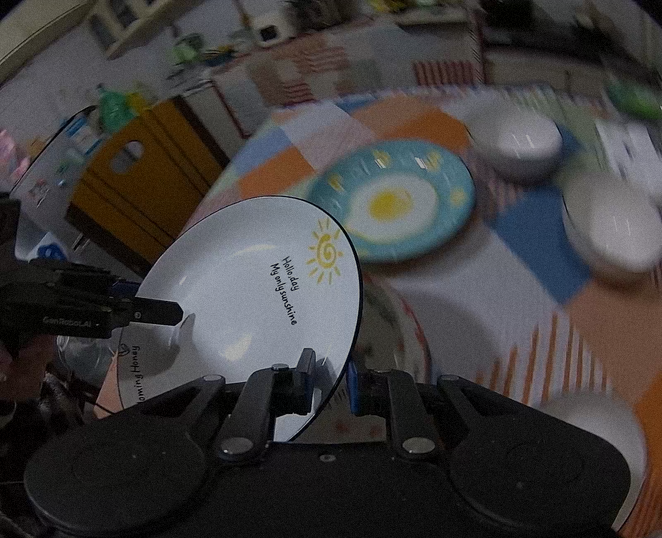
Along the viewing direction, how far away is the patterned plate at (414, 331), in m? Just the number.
0.234
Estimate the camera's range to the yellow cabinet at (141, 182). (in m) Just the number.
0.596
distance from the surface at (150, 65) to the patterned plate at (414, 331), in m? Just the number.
2.761
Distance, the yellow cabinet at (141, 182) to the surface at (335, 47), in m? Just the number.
1.015
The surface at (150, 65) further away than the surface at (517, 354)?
Yes
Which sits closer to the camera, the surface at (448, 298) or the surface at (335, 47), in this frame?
surface at (448, 298)
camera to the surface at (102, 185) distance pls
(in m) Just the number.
0.521
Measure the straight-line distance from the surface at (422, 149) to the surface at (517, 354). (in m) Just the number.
0.273
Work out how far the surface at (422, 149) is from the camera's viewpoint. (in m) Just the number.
0.355
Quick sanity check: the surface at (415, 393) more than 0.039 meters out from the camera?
Yes
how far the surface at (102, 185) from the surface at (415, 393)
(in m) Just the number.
0.726
